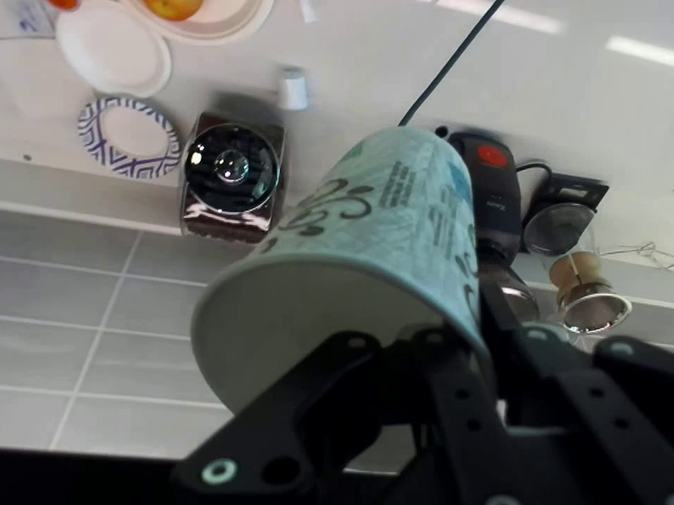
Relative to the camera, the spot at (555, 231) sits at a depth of 96.5 cm.
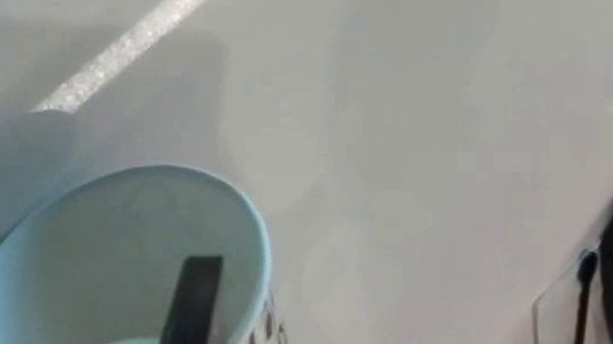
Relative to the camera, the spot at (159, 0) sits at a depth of 26.6 cm.
